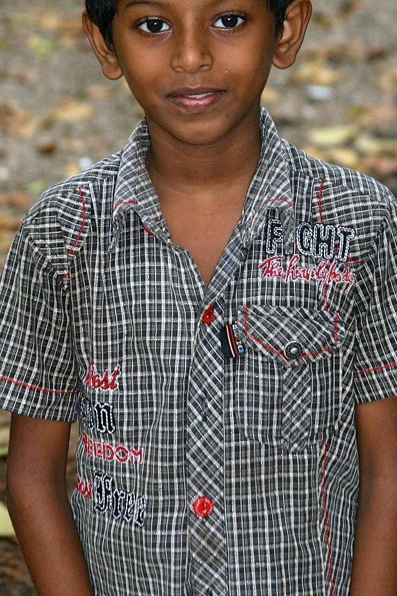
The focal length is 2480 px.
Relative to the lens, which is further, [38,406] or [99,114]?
[99,114]

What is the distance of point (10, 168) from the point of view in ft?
35.3

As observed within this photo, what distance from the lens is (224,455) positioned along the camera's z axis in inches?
125

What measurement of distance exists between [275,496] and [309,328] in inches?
8.8

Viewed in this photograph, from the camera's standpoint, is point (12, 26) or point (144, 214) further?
point (12, 26)

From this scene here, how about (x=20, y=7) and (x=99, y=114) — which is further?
(x=20, y=7)

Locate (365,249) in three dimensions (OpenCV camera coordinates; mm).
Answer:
(220, -64, 3258)

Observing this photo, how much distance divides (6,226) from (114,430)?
6.53m

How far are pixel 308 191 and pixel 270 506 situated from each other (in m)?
0.43

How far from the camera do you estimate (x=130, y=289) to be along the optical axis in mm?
3240

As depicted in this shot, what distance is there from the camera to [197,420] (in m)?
3.18

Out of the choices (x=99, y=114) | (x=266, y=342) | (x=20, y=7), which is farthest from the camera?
(x=20, y=7)

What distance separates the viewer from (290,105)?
37.7ft

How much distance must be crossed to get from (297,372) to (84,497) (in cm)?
35

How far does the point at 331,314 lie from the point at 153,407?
268 mm

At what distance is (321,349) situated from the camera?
3.27 m

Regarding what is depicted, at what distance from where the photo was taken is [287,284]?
3.24 metres

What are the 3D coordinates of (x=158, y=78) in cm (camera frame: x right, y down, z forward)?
(-5, -28, 319)

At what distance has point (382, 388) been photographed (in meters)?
3.35

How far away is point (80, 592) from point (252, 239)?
523mm

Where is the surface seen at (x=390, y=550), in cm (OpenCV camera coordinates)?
(26, 34, 332)

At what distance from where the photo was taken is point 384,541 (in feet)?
10.9

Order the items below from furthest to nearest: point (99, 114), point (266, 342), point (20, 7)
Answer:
point (20, 7) > point (99, 114) > point (266, 342)
